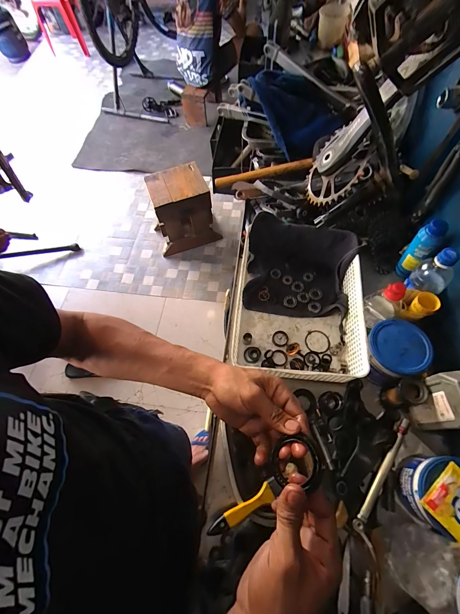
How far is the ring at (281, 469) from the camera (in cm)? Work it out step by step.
Edges: (306, 435), (306, 493)
Actual span across the view ≈ 6.1 cm
Apparent span = 493 − 435 = 58 px
Focal length ≈ 280 px
Depth = focal length × actual span ÷ apparent span = 280 × 6.1 ÷ 58 = 29.4 cm
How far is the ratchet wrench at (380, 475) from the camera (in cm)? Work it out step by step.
Edges: (406, 419), (355, 531)
Actual span across the view ≈ 20.7 cm
Apparent span = √((406 − 355)² + (531 − 419)²) = 123 px
Depth = focal length × actual span ÷ apparent span = 280 × 20.7 ÷ 123 = 47.1 cm
